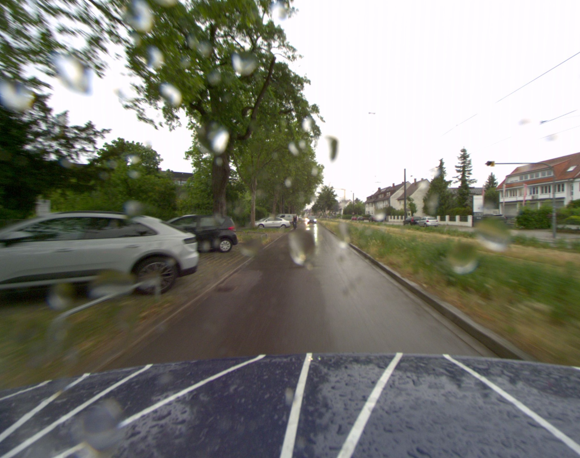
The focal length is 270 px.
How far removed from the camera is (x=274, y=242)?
56.0 ft

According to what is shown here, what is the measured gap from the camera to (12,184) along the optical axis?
390 inches

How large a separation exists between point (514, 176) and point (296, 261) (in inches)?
2716

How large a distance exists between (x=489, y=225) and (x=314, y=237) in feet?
75.5

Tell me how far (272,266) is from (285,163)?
59.6ft

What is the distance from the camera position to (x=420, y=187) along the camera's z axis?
64737mm

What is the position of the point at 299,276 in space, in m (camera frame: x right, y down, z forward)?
(0.29, 1.33, 7.59)

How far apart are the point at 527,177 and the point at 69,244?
77.9 metres

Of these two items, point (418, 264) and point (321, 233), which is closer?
point (418, 264)

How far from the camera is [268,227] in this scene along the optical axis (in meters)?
29.8

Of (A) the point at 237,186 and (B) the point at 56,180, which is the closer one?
(B) the point at 56,180

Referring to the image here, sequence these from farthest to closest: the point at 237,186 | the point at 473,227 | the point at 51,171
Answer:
the point at 473,227, the point at 237,186, the point at 51,171

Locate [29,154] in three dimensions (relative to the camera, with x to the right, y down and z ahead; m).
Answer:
(-9.21, -2.67, 10.16)

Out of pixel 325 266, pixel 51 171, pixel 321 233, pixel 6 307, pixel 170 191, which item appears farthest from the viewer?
pixel 321 233

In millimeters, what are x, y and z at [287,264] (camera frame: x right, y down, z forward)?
(-51, 1238, 9467)

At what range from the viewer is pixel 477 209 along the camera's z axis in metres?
32.6

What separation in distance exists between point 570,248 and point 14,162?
69.4 feet

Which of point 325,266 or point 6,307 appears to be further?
point 325,266

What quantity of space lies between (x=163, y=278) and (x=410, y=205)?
57.4 metres

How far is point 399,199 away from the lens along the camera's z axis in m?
72.5

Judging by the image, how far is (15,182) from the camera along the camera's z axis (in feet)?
31.9

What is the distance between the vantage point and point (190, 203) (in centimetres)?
2625

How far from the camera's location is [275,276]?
7.74m
